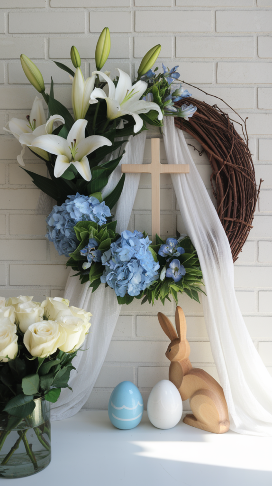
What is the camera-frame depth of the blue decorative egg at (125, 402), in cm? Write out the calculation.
Edges: (125, 380), (125, 429)
Physical size across the view ≈ 14.3 cm
Apparent size = 429 - 380 = 49 px
Focal length ≈ 320 px
Depth = focal length · physical size / apparent size = 320 · 14.3 / 49 = 93.4 cm
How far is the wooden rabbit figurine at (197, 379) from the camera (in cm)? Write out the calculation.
Edges: (176, 306), (221, 433)
Physical size across the view ≈ 41.3 cm
Apparent size = √((221 - 176)² + (433 - 306)²) = 135 px
Depth = focal length · physical size / apparent size = 320 · 41.3 / 135 = 97.9 cm
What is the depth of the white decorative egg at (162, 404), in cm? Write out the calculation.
Edges: (164, 379), (164, 429)
Physical size across the view ≈ 14.7 cm
Apparent size = 429 - 379 = 50 px
Depth = focal length · physical size / apparent size = 320 · 14.7 / 50 = 94.1 cm
